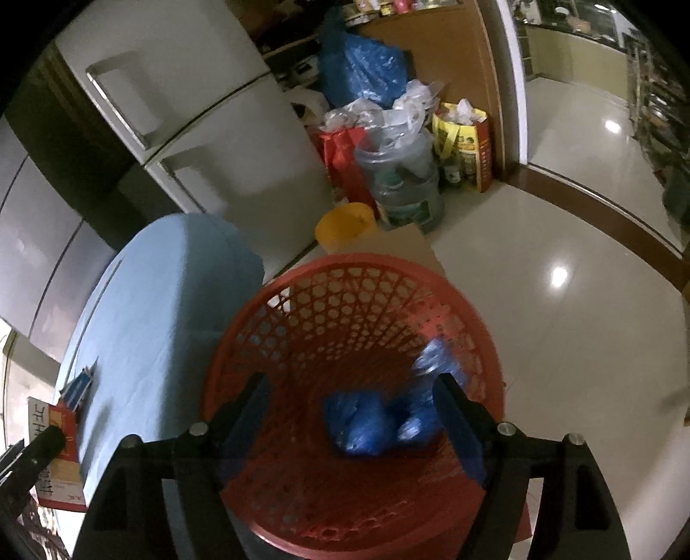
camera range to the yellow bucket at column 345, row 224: 84.0 cm
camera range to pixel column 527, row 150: 87.8 cm
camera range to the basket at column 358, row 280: 24.1 cm
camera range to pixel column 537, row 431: 47.8 cm
